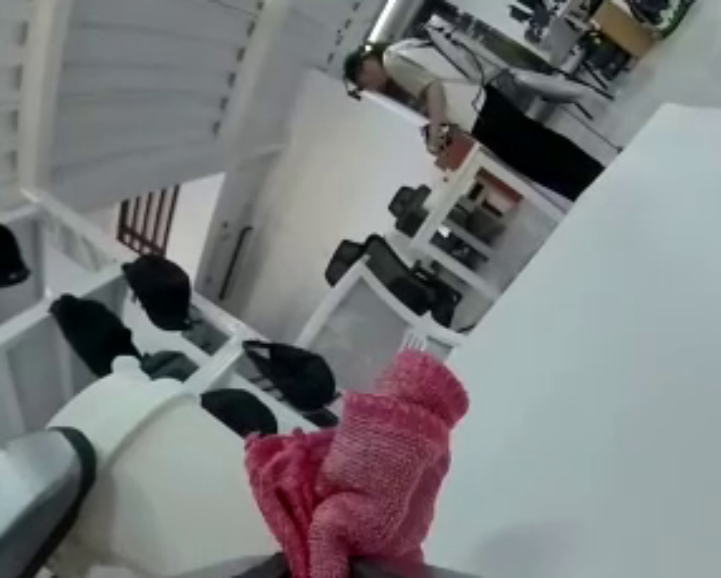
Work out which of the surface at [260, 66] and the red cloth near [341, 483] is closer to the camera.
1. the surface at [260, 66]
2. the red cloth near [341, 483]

2

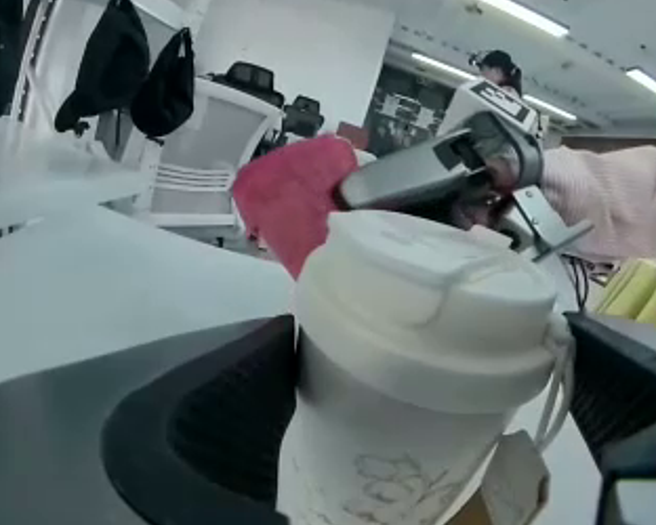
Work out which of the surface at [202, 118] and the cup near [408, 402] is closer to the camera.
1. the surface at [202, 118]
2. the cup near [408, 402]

2

